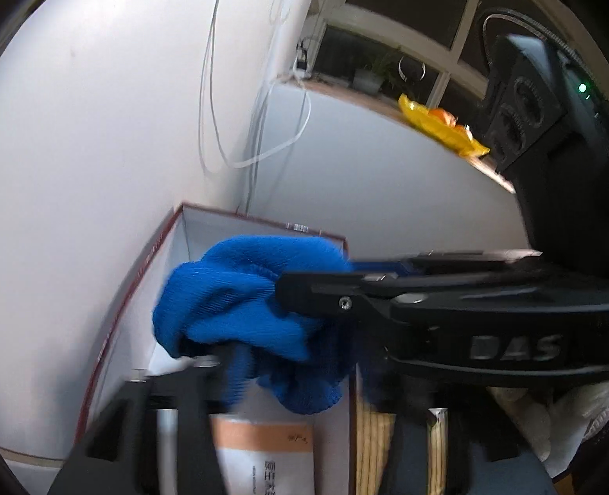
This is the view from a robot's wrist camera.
**whether the power strip at pixel [303, 63] is farther from the viewer than the yellow fruit dish at pixel [444, 127]
A: Yes
B: No**
A

**Is the potted plant at pixel [370, 76] further back in the scene than the surface at [282, 53]?
A: Yes
B: No**
A

**What is the distance between the potted plant at pixel [370, 76] and the yellow fruit dish at pixel [444, 127], measured point to point?
A: 32.2 centimeters
B: 64.5 centimeters**
B

**Which of the surface at [342, 158] or the surface at [257, 100] is the shorter distance from the camera?
A: the surface at [257, 100]
B: the surface at [342, 158]**
A

**How far is the power strip at pixel [303, 63] from the surface at [165, 184]?
A: 155.9 centimeters
B: 104.0 centimeters
C: 233.6 centimeters
D: 69.4 centimeters**
D

